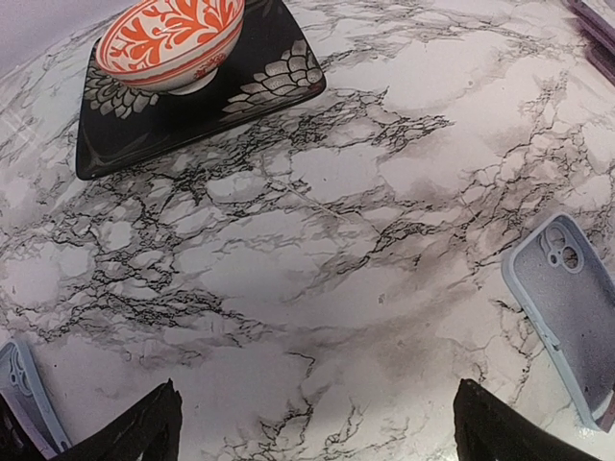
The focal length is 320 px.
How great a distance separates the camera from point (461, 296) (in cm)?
17.9

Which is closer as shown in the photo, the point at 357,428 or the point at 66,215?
the point at 357,428

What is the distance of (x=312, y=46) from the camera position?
9.89 inches

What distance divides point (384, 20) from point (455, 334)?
0.285 m

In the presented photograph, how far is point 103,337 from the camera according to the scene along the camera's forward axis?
0.576 feet

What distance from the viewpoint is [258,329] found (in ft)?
0.580

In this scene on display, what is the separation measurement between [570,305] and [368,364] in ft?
0.480

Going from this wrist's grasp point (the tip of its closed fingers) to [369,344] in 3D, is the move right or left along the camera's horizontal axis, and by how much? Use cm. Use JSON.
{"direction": "right", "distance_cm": 3.0}

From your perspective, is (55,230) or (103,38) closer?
(103,38)

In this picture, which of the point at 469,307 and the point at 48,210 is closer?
the point at 469,307

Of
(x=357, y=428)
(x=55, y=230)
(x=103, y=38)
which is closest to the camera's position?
(x=357, y=428)

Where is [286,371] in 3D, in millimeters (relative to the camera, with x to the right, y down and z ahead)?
(-15, 74, 169)

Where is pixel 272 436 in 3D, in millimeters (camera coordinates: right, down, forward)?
(-23, 111, 156)

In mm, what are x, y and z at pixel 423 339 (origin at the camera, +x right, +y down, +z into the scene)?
(63, 58, 172)

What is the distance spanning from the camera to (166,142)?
0.662ft

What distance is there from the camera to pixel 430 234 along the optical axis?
19.2 centimetres

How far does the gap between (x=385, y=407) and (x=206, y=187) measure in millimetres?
176

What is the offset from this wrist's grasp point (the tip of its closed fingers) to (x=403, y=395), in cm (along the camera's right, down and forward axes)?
(4.9, 3.5, 6.9)

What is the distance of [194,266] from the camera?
0.623 ft

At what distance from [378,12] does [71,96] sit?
1.079 feet

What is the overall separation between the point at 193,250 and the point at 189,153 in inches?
2.92

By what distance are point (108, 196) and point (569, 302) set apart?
339 millimetres

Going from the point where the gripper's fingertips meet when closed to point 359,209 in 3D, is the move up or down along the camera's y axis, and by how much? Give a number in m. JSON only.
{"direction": "up", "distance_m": 0.070}

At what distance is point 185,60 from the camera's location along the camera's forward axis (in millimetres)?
168

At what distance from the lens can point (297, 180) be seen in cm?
20.7

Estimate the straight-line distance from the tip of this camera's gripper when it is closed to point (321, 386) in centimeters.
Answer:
7.8

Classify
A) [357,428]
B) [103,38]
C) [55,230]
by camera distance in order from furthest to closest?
[55,230]
[103,38]
[357,428]
